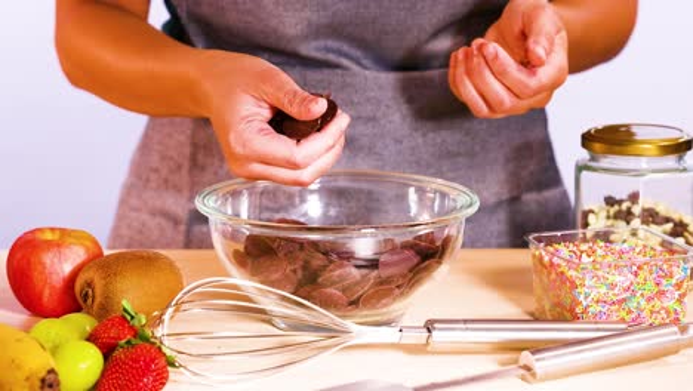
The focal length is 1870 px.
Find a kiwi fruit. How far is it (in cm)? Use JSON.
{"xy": [128, 283], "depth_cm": 119.2}
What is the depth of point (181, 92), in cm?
137.2
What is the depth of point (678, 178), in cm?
131.7
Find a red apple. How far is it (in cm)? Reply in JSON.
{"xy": [49, 268], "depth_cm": 122.1}
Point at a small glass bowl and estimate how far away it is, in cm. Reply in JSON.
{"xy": [341, 236], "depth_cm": 116.7}
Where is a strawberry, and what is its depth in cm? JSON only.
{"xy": [117, 329], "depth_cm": 111.3}
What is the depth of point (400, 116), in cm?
147.8
